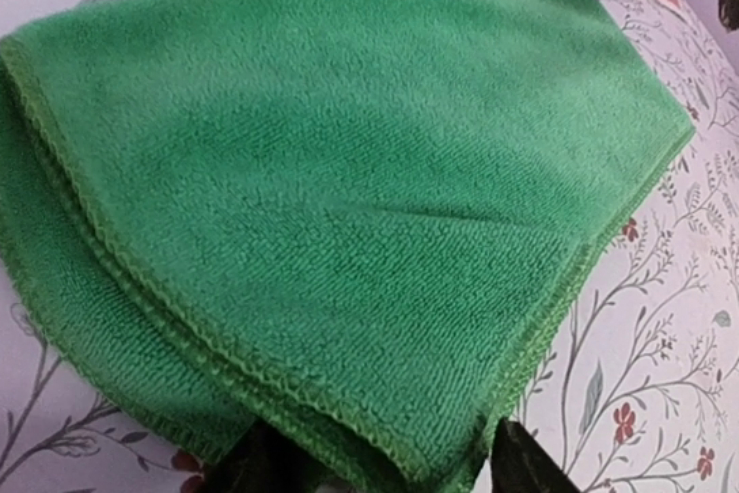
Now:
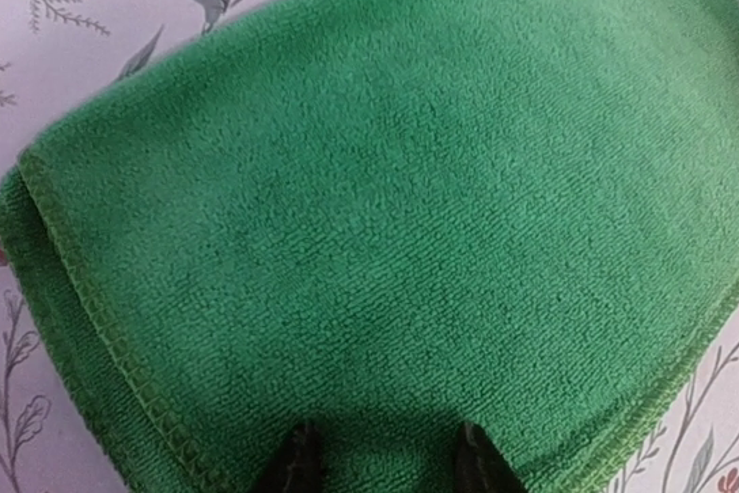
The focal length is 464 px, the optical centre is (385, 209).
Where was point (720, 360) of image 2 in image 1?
[598, 302]
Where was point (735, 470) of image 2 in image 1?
[627, 405]
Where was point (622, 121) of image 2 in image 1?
[500, 88]
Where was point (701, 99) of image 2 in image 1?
[568, 87]
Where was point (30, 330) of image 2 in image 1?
out of view
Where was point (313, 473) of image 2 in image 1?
on the gripper
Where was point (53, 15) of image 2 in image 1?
out of view
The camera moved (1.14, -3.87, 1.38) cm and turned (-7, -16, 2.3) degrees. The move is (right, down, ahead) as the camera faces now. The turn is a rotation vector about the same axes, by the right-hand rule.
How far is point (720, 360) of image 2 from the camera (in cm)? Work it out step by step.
Match in image 1: (598, 302)
Lens distortion: too large to triangulate
Estimated depth ≈ 12.5 cm
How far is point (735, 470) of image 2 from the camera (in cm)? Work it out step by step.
Match in image 1: (627, 405)
Lens distortion: too large to triangulate
Estimated depth ≈ 11.4 cm
